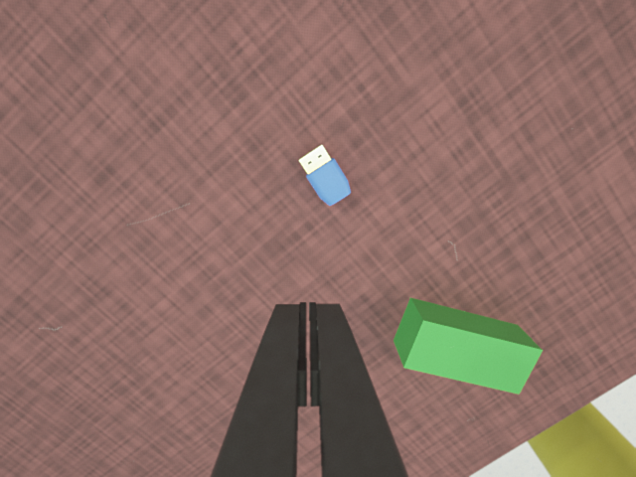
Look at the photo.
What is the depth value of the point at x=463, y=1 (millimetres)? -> The point at x=463, y=1 sits about 187 mm away.
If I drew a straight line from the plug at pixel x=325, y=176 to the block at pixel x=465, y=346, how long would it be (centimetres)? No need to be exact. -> About 12 cm, straight-line.
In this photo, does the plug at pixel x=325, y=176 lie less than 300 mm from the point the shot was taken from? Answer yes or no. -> Yes.
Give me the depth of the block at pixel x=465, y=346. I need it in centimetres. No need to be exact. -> Estimated at 22 cm.
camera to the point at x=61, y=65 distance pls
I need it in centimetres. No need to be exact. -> That's 19 cm.
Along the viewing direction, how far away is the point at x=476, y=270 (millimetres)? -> It's roughly 232 mm from the lens.
